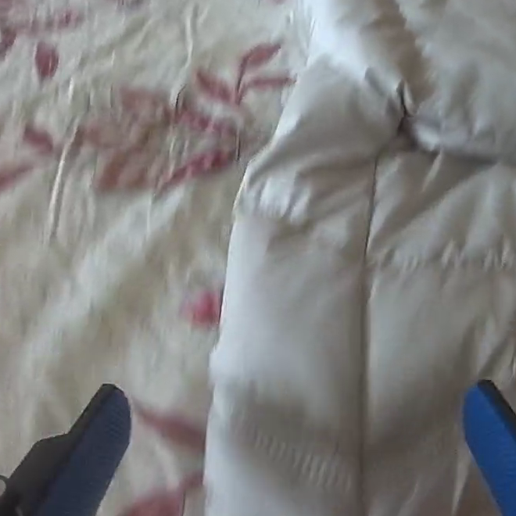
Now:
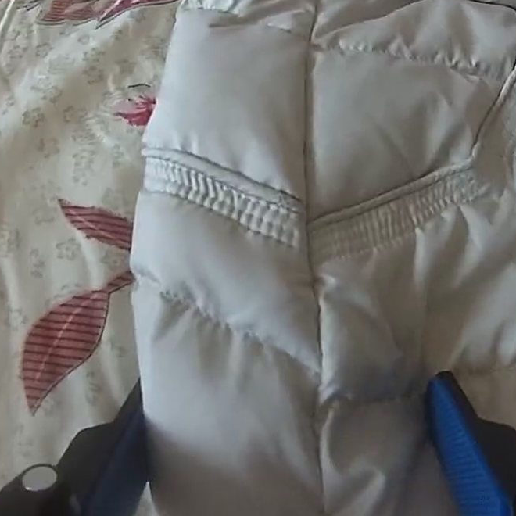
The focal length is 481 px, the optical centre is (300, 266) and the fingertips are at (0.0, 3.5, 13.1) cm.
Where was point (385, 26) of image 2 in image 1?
[439, 229]
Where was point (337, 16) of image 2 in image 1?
[392, 215]
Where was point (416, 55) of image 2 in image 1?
[466, 263]
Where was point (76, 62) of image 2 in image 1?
[135, 249]
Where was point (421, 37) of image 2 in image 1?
[472, 240]
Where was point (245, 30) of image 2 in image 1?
[303, 248]
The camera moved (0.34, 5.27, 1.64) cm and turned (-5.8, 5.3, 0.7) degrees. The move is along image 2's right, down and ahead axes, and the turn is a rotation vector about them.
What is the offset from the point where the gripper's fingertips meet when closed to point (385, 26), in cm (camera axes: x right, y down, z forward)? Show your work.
Match in image 1: (439, 229)
Lens distortion: too large to triangulate
Depth by eye ≈ 15.2 cm
Right of the camera ≈ 3.0 cm
Down from the camera ≈ -8.4 cm
Offset = (right, down, depth) - fingertips = (3.0, -8.4, 15.2) - (0.0, 3.5, 13.1) = (3.0, -11.9, 2.1) cm
Between the fingers? no
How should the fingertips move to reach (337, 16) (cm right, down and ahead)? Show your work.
Match in image 1: (392, 215)
Lens distortion: too large to triangulate
Depth by eye ≈ 15.4 cm
Right of the camera ≈ 1.3 cm
Down from the camera ≈ -8.9 cm
Offset = (right, down, depth) - fingertips = (1.3, -8.9, 15.4) - (0.0, 3.5, 13.1) = (1.3, -12.4, 2.3) cm
Between the fingers? no
